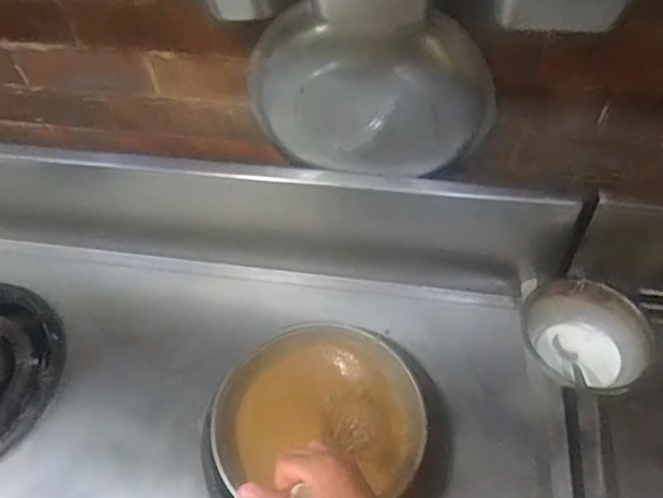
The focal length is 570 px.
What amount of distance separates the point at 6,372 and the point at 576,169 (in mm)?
925

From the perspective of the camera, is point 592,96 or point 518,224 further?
point 518,224

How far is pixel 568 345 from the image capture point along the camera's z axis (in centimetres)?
83.9

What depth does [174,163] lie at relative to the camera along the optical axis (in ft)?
3.28

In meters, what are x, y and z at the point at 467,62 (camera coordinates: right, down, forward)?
(0.170, -0.234, 0.714)

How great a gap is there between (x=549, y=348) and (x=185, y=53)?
0.67 metres

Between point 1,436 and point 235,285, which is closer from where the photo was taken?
point 1,436

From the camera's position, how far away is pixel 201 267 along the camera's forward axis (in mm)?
1065

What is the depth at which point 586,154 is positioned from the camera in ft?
2.71

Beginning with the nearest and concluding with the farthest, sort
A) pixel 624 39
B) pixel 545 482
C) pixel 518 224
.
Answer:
1. pixel 624 39
2. pixel 545 482
3. pixel 518 224

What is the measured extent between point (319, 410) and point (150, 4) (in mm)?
582

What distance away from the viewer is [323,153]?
808 mm

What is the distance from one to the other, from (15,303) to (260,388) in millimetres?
472

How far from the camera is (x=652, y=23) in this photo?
637mm

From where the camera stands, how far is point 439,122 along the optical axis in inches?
30.51

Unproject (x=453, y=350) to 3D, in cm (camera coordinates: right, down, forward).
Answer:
(18.6, 15.5, 87.8)

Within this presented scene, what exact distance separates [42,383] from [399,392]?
53.7 cm

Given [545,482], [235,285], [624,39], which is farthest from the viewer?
[235,285]

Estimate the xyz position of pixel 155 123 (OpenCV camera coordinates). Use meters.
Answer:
(-0.287, -0.205, 0.929)

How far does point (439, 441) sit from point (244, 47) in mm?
607

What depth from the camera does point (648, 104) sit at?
2.313 ft

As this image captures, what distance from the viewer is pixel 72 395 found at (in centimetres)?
84.5

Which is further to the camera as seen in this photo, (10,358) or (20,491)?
(10,358)
